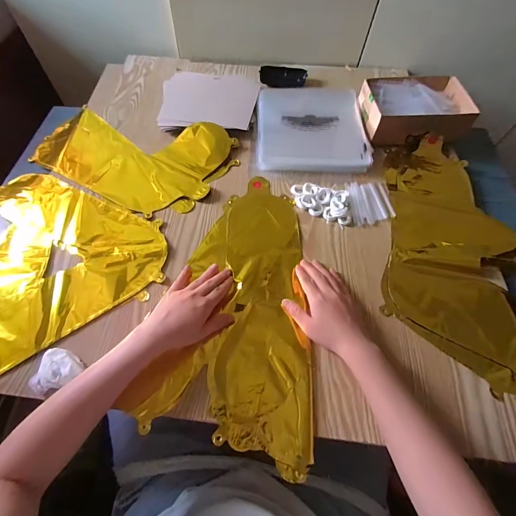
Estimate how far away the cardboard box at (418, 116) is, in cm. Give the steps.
Edges: (361, 116), (478, 109)
Actual size ≈ 23.7 cm
Apparent size = √((478 - 361)² + (116 - 109)²) = 117 px
Focal length ≈ 300 px
Depth = focal length × actual size / apparent size = 300 × 23.7 / 117 = 60.8 cm
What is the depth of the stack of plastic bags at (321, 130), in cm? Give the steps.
Edges: (256, 148), (372, 149)
Actual size ≈ 24.5 cm
Apparent size = √((372 - 256)² + (149 - 148)²) = 116 px
Depth = focal length × actual size / apparent size = 300 × 24.5 / 116 = 63.4 cm
